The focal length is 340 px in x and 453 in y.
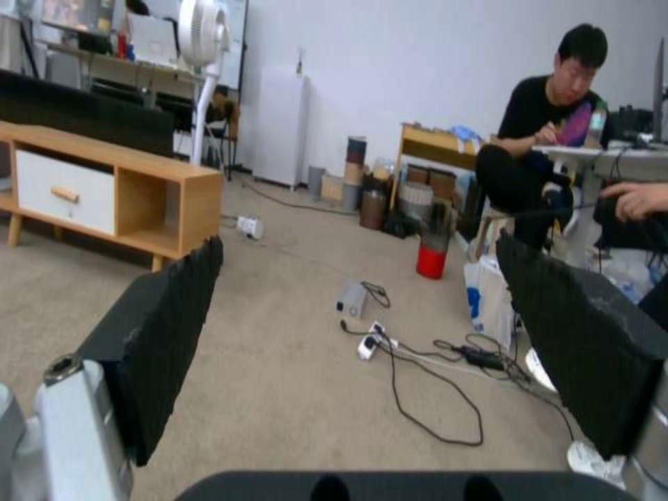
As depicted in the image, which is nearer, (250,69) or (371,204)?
(371,204)

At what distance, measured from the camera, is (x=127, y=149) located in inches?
61.48

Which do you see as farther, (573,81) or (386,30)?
(386,30)

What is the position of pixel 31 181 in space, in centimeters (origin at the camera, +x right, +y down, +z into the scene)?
(-124.7, -21.6, 139.5)

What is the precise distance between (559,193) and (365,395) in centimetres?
128.4

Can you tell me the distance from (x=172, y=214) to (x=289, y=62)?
301.2cm

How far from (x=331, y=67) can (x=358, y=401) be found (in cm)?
365.3

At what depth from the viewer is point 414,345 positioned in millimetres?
1442

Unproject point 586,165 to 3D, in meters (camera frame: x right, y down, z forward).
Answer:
(1.215, -0.307, 1.617)

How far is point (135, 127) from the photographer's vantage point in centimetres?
161.9

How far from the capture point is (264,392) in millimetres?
1024

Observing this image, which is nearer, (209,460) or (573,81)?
(209,460)

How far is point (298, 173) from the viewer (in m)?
4.235

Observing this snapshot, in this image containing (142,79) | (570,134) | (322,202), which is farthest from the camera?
(322,202)

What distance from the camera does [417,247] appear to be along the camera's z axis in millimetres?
2868

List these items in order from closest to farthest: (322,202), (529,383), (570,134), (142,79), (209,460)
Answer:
(209,460) → (529,383) → (570,134) → (142,79) → (322,202)

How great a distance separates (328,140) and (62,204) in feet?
10.421

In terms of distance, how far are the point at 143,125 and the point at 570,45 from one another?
201.5cm

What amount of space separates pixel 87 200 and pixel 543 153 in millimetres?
2096

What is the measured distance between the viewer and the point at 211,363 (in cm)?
108.9

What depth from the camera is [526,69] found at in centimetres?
379.2

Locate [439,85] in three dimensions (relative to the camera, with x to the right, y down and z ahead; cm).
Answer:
(124.0, -145.8, 397.8)

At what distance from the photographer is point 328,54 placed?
4091mm
